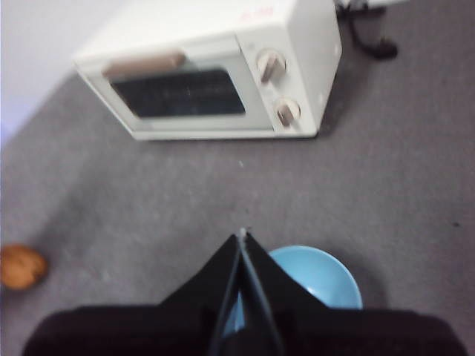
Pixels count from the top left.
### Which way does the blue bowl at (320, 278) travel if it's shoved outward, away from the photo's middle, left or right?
right

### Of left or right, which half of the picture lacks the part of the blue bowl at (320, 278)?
left

